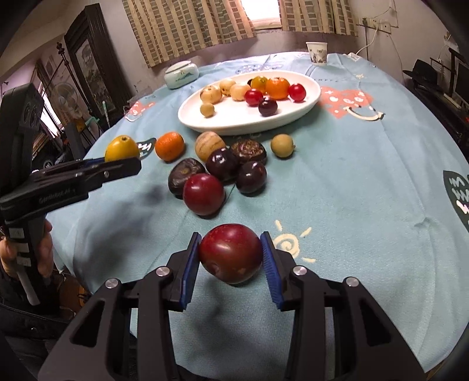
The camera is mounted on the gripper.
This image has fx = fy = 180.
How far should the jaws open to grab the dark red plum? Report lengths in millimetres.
41 mm wide.
